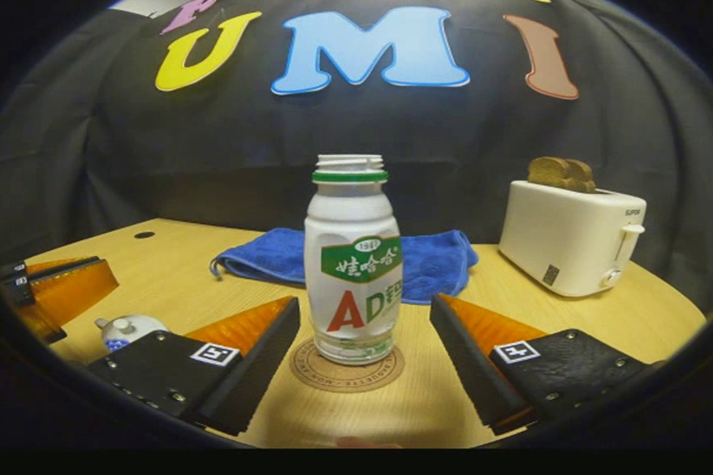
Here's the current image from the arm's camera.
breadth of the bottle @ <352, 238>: 56 mm
